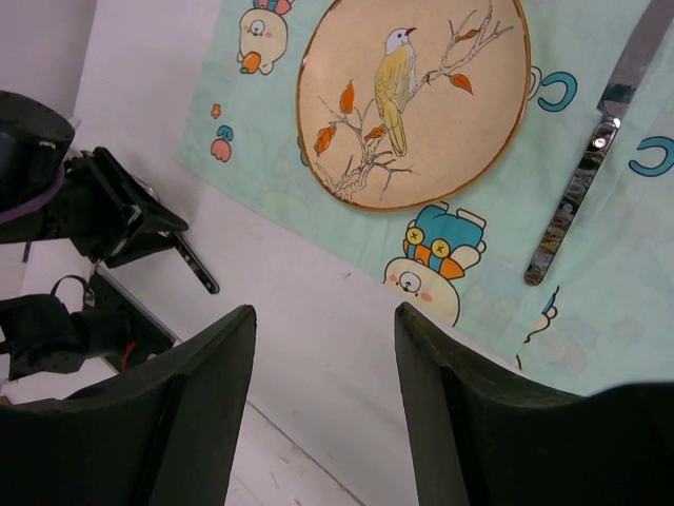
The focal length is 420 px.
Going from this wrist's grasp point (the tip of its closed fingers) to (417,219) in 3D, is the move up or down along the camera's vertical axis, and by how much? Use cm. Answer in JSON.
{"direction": "up", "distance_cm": 4.9}

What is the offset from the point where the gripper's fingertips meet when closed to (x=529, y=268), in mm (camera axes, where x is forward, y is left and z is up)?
(146, -141, 11)

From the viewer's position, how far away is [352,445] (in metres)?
0.384

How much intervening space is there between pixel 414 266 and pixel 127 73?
480mm

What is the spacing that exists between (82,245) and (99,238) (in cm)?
2.2

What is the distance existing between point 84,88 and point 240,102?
335 mm

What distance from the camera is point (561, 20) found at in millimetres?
281

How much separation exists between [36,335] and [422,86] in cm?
46.2

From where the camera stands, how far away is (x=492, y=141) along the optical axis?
294 millimetres

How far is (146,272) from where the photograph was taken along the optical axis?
0.541m

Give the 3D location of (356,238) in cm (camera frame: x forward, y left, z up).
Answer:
(37.4, -1.6, 1.6)

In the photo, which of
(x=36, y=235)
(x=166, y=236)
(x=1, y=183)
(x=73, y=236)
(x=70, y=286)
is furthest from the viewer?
(x=70, y=286)

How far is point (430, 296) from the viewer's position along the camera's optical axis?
33.8 cm

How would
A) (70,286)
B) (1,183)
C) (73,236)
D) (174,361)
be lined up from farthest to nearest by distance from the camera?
1. (70,286)
2. (73,236)
3. (1,183)
4. (174,361)

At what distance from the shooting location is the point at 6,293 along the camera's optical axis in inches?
28.25

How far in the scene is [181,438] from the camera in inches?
3.11

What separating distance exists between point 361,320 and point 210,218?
0.221 metres

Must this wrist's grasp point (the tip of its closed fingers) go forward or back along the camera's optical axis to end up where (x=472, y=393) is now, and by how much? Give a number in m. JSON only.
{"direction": "back", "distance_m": 0.080}

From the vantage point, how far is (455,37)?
1.031ft

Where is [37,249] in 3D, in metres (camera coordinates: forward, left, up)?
(0.700, 0.513, 0.012)

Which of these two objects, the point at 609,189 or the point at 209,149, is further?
the point at 209,149

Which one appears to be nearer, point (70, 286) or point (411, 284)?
point (411, 284)

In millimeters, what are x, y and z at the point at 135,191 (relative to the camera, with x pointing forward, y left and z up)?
(443, 218, 69)

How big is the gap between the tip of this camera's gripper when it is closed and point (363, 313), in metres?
0.227

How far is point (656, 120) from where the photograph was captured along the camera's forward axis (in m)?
0.257

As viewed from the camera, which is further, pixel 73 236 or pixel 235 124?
pixel 235 124

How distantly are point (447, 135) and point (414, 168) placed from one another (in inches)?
1.37
